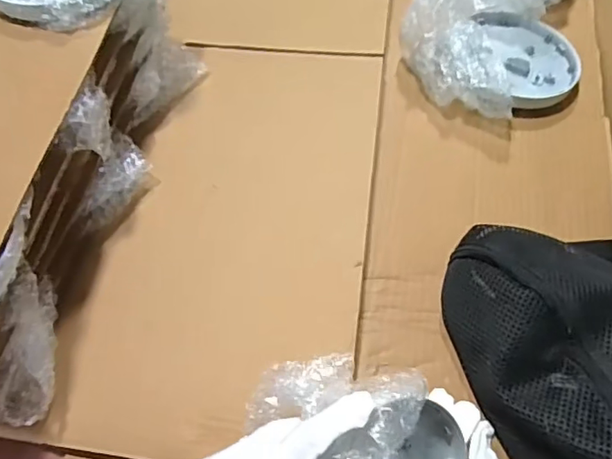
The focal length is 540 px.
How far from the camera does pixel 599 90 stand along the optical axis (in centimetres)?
59.2

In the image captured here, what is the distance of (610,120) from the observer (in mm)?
569

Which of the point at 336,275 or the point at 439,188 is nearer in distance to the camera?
the point at 336,275

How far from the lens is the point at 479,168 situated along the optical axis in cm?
53.7

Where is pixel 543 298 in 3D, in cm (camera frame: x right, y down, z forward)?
(16.8, 4.9, 39.1)

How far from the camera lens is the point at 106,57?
42.3 centimetres

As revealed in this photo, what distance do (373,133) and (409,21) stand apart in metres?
0.128

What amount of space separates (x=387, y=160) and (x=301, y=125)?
91mm

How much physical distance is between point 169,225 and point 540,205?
0.343 m

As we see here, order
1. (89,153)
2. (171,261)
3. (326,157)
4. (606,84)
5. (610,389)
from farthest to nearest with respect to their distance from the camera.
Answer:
(606,84) → (326,157) → (171,261) → (89,153) → (610,389)

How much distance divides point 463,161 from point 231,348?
11.35 inches

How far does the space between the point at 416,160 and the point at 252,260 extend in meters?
0.191

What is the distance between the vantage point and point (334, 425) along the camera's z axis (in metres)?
0.279

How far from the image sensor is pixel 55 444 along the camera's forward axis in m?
0.368

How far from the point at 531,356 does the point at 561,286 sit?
5.6cm

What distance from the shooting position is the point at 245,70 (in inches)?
22.43

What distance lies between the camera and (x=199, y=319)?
0.450m

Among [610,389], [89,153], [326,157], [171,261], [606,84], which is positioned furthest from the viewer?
[606,84]

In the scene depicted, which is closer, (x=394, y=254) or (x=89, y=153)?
(x=89, y=153)

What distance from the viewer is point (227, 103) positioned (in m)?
0.545

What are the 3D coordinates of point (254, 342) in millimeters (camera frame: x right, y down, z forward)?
(-44, 95, 449)

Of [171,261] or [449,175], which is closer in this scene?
[171,261]

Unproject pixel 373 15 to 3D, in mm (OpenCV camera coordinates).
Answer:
(72, -234, 606)
